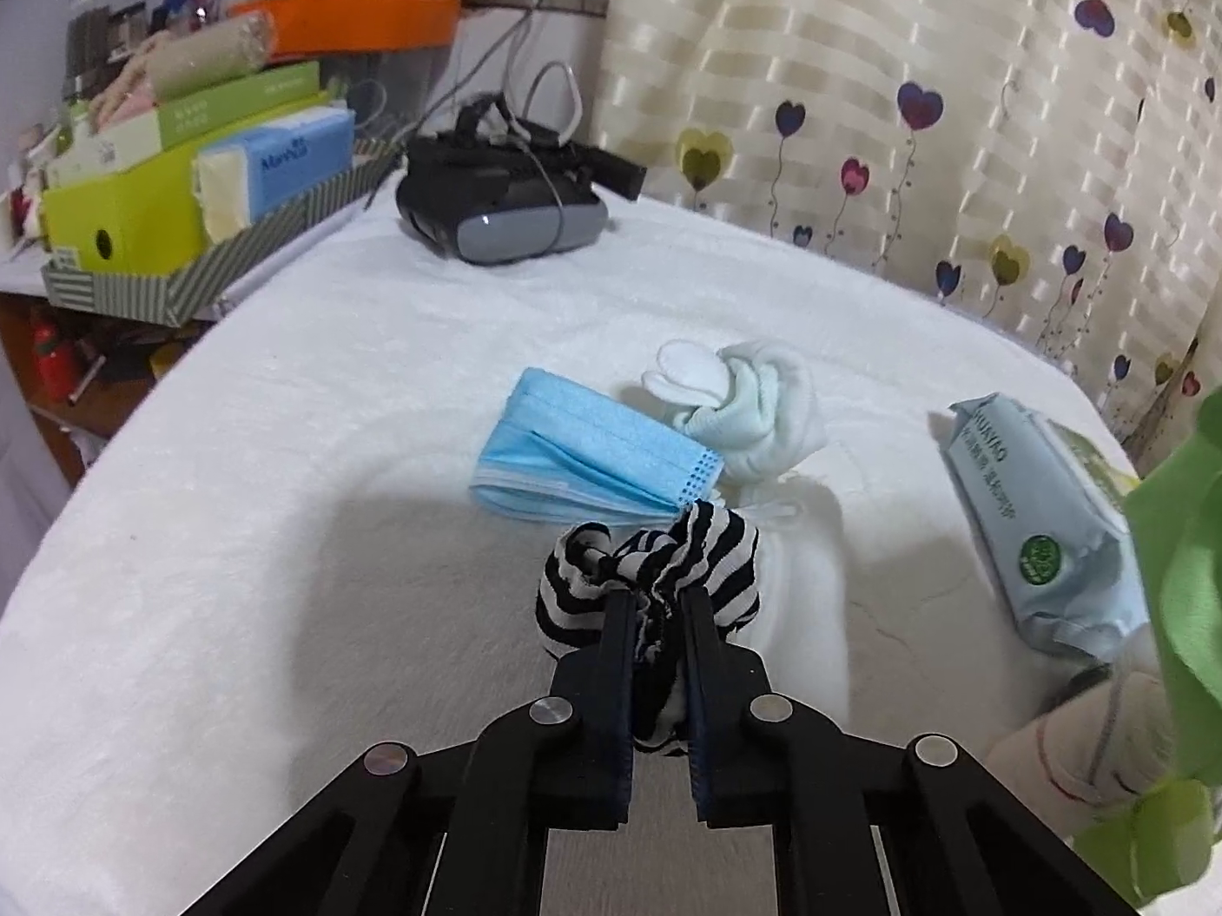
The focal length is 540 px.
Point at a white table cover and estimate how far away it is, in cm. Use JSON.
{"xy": [263, 570], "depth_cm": 14.5}
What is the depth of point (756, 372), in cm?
19.0
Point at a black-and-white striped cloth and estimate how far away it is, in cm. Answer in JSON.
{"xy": [653, 561], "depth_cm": 11.8}
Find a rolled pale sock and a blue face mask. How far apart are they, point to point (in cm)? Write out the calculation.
Rolled pale sock: pixel (743, 405), depth ≈ 18.6 cm
Blue face mask: pixel (588, 460), depth ≈ 17.9 cm
Difference in the image plane ≈ 5.7 cm
Depth difference = 18.6 - 17.9 = 0.7 cm
Straight-line distance = √(difference in the image plane² + depth difference²) = √(5.7² + 0.7²) = 5.7 cm
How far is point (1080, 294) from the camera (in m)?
0.63
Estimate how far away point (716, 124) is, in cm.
50.1
